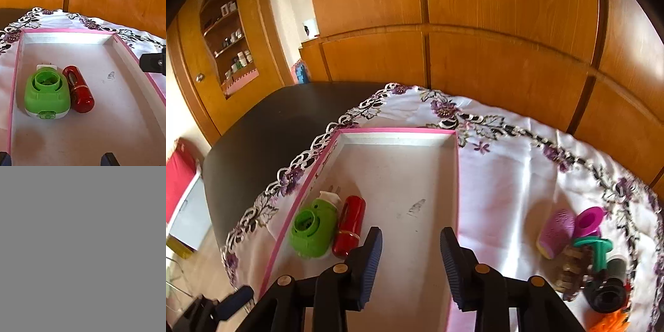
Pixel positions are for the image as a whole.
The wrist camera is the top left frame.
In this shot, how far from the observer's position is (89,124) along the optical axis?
0.200 meters

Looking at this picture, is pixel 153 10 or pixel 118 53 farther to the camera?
pixel 153 10

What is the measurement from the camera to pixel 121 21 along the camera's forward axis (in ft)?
1.791

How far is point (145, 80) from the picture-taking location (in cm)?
25.9

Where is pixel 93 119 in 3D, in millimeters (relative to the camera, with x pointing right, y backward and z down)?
(13, -207, 43)

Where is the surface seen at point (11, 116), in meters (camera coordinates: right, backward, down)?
(-0.069, -0.161, 0.032)

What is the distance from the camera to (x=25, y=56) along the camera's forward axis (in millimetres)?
286

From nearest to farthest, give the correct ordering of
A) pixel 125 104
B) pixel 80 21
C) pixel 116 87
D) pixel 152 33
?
pixel 125 104 < pixel 116 87 < pixel 80 21 < pixel 152 33

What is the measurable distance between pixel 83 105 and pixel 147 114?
9.4 centimetres

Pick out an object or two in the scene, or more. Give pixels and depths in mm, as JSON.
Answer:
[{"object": "red cylinder", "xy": [79, 90], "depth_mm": 207}]

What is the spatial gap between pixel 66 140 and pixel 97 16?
46.5cm

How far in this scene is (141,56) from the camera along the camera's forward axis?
0.558 feet

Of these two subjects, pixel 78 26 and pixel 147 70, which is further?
pixel 78 26

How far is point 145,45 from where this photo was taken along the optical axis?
1.342 feet

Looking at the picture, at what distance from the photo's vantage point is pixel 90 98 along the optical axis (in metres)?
0.203

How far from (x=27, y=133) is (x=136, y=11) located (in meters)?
0.501

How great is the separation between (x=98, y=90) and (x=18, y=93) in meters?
0.109

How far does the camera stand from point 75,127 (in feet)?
0.637
